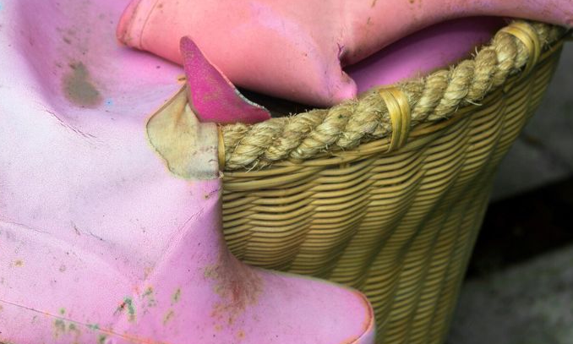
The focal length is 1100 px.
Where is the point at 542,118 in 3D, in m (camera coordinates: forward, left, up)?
(1.66, -0.38, 0.08)

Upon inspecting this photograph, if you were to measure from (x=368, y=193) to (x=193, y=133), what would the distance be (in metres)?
0.14

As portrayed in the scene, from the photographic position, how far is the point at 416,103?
683mm

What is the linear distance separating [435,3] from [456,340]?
0.67 meters

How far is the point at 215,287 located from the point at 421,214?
19cm

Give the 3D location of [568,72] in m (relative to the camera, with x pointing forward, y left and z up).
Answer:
(1.77, -0.45, 0.16)

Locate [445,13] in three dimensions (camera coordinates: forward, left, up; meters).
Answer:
(0.77, -0.11, 0.11)

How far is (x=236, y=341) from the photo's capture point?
0.67m

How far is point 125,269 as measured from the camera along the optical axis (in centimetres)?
63

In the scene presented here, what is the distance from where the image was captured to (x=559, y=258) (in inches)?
57.3

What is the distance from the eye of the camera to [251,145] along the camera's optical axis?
0.64 meters

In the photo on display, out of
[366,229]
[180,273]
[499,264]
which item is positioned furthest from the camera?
[499,264]

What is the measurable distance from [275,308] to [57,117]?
18 centimetres

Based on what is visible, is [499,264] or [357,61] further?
[499,264]

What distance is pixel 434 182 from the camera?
758 millimetres

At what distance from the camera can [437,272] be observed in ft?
2.97

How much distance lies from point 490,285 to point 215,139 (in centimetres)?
84

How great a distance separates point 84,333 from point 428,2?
1.07ft

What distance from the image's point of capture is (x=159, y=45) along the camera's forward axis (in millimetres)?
788

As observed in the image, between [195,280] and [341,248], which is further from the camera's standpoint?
[341,248]

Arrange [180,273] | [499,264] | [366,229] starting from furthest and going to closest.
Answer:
[499,264] → [366,229] → [180,273]

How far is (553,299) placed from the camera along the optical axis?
1404 millimetres

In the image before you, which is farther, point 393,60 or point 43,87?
point 393,60
